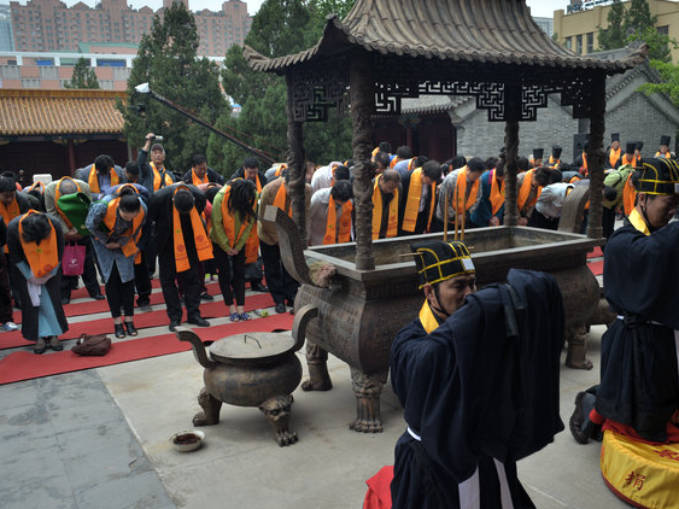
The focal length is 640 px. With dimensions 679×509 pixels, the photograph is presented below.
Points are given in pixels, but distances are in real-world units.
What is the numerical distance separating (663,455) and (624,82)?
22.0 metres

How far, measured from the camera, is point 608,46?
1413 inches

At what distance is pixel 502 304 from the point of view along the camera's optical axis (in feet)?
8.08

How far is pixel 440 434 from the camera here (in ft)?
8.20

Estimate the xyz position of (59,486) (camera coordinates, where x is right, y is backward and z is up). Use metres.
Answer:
(-1.74, -4.10, -1.46)

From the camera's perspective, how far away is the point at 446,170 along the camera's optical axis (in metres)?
11.3

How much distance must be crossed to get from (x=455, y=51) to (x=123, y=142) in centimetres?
2006

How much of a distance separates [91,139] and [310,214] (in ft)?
55.4

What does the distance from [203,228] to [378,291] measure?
3.52m

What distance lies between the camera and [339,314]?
4.95 m

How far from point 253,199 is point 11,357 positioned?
3.07 metres

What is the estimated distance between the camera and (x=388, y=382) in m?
5.62

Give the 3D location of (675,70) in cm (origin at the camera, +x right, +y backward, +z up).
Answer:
(899, -1647, 492)

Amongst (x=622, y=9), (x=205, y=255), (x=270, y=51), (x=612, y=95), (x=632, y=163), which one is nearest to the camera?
(x=205, y=255)

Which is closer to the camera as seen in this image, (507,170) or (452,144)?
(507,170)

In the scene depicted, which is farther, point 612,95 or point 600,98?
point 612,95

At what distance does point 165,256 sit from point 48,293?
4.02 feet

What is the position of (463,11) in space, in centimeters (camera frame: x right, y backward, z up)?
(114, -581, 222)

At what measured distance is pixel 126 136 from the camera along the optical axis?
21.7m

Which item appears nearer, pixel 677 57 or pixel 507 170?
pixel 507 170

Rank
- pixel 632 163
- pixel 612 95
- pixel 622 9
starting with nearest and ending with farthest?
pixel 632 163 → pixel 612 95 → pixel 622 9

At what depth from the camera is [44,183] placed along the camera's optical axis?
10.5 metres

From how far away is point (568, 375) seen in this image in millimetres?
5594
